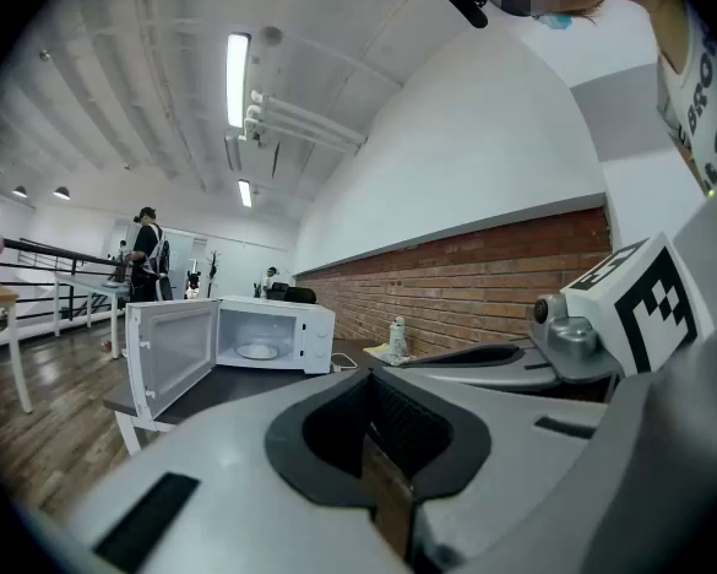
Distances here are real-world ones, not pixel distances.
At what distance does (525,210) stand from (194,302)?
1.068 metres

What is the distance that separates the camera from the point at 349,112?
1.617 m

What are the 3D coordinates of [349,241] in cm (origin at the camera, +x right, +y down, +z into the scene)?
(-8.3, -43.6, 172.1)

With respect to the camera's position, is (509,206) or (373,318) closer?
(509,206)

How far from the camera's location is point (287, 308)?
0.677m

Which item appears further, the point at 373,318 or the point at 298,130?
the point at 298,130

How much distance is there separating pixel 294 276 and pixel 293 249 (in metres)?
0.806

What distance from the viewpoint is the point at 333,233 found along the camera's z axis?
217.6 centimetres

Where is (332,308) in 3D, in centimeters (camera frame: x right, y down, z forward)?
(-31.4, 26.3, 225.1)

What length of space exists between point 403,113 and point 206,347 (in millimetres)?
1940

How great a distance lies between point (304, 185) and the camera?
10.892ft

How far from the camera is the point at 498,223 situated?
61.4cm

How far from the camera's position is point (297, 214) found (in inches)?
180.31

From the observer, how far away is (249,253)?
4346 mm

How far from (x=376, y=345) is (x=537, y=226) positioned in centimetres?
112.2

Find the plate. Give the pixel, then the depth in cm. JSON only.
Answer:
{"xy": [256, 351], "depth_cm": 65.2}

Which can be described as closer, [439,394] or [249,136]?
[439,394]

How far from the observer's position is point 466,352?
139 mm
